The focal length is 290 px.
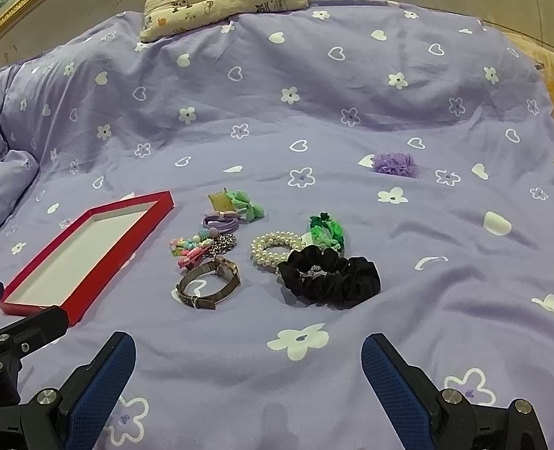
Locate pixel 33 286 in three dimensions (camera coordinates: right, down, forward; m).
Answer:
(-0.389, 0.090, 0.346)

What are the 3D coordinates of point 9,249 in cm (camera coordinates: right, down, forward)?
(-60.8, 3.9, 46.4)

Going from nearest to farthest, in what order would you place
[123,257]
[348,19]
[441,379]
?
1. [441,379]
2. [123,257]
3. [348,19]

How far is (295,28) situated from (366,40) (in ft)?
0.551

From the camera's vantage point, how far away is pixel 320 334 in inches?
7.47

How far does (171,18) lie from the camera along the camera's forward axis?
24.17 inches

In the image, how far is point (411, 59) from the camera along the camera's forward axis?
1.760 ft

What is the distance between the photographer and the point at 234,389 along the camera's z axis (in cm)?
16.8

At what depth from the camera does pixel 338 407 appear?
15.1 cm

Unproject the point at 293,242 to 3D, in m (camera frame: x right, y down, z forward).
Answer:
(0.018, 0.019, 0.314)

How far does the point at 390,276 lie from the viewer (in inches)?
10.20

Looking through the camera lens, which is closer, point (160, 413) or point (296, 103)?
point (160, 413)

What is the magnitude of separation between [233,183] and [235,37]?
0.426m

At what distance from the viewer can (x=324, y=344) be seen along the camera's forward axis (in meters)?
0.182

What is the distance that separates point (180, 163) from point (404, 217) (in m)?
0.462

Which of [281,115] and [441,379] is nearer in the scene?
[441,379]

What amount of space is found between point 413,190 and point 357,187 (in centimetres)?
8.3

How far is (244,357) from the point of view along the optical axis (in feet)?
0.604

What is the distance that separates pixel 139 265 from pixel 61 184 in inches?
22.03

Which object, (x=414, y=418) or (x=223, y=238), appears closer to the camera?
(x=414, y=418)

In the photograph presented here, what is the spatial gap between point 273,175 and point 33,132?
2.769 feet

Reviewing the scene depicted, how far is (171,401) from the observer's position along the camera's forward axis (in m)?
0.163

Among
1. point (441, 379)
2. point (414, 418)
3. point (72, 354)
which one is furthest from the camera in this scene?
point (72, 354)
